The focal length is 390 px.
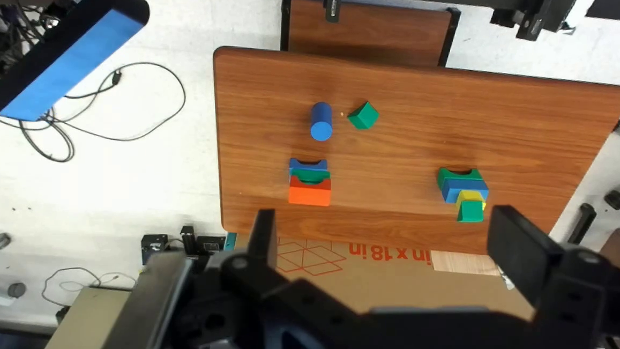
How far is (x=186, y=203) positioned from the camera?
1.728 meters

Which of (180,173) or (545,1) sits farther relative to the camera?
(180,173)

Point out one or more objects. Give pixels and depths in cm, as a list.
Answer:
- cardboard box (404,285): 68.9 cm
- orange block (310,194): 61.5 cm

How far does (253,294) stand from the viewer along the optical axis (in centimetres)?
9.8

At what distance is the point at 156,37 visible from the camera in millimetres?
1298

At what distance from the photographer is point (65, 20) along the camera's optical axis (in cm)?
32.5

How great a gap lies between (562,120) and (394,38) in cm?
66.9

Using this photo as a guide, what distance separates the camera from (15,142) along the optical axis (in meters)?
1.579

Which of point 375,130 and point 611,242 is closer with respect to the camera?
point 375,130

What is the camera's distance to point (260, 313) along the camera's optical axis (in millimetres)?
96

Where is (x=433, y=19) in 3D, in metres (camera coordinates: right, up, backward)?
(0.350, 0.440, -1.113)

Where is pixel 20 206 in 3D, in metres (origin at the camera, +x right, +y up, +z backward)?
(-1.292, -0.144, -1.786)

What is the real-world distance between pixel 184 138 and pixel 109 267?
943 millimetres

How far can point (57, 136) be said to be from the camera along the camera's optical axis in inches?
61.17

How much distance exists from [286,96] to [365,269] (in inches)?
13.58

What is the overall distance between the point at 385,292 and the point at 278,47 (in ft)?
2.958

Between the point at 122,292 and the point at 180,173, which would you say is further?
the point at 122,292

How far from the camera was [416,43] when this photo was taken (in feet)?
3.782
